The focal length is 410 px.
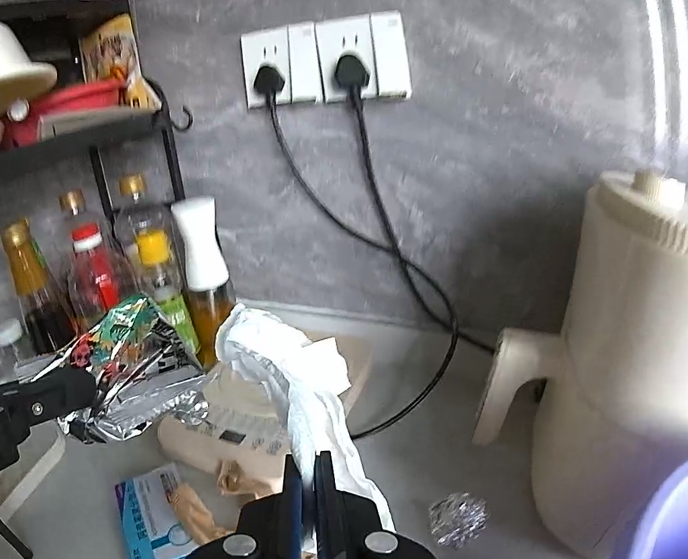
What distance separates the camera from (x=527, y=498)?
29.4 centimetres

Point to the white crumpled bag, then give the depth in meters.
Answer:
[295,379], 0.134 meters

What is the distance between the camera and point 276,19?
37.8 cm

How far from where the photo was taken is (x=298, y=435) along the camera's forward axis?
11.5 centimetres

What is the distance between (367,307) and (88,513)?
380mm

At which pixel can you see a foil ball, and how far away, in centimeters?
(460,519), 24.9 centimeters

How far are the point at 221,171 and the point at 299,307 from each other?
0.199 m

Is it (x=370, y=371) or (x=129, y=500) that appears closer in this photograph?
(x=129, y=500)

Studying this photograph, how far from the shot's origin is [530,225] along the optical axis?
0.383 metres

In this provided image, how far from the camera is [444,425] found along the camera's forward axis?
1.270ft

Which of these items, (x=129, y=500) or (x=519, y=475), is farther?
(x=519, y=475)

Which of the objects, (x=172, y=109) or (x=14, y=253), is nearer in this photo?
(x=14, y=253)

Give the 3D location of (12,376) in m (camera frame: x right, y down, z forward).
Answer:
(-0.426, 0.105, 0.396)

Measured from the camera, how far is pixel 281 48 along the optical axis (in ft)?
1.263

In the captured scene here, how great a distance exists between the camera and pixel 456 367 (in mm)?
455

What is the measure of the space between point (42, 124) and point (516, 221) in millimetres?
453

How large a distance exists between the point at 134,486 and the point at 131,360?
0.212 metres

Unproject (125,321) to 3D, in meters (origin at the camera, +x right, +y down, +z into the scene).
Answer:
(-0.104, 0.017, 0.178)

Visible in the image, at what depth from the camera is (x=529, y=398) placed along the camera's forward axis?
0.411 meters

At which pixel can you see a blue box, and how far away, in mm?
[152, 519], 265 mm
